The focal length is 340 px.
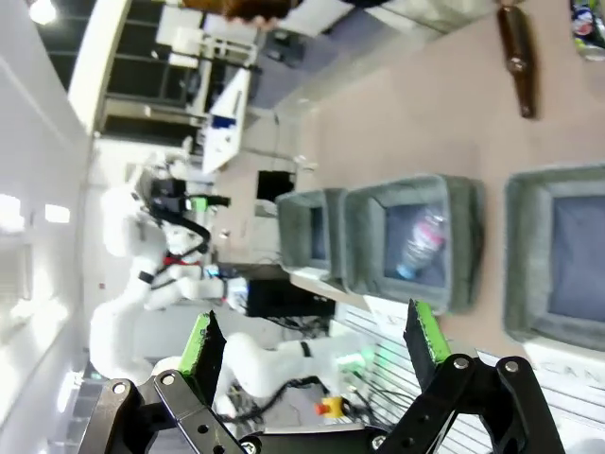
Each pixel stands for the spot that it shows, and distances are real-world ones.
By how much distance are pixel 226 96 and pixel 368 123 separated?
1.722 metres

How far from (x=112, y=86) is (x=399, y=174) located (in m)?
5.833

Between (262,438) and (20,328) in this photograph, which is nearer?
(262,438)

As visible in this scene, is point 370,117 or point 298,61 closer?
point 370,117

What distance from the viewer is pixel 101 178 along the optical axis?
5.090m

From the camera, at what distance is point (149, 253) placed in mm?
789

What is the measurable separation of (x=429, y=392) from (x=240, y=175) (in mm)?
2282

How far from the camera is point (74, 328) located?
398.4 centimetres

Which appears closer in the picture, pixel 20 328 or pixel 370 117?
pixel 370 117

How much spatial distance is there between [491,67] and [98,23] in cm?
590.9

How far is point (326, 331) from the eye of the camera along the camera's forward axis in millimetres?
2217

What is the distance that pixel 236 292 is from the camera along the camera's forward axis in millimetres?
1967

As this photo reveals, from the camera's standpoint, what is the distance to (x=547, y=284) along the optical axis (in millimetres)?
397

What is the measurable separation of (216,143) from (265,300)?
3.767 feet

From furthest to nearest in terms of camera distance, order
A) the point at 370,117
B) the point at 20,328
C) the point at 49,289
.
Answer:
the point at 49,289 → the point at 20,328 → the point at 370,117

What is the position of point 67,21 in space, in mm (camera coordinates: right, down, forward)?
(-3727, -3361, 3754)

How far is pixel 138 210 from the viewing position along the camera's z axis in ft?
2.368

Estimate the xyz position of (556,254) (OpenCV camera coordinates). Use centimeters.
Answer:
(35.6, 3.0, 39.0)

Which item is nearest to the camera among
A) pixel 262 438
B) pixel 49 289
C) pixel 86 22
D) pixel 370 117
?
pixel 262 438

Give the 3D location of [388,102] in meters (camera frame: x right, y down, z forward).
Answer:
(0.202, -0.310, 0.760)

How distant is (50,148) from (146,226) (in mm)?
3430

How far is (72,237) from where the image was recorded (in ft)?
13.679

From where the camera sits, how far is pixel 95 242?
4.948m
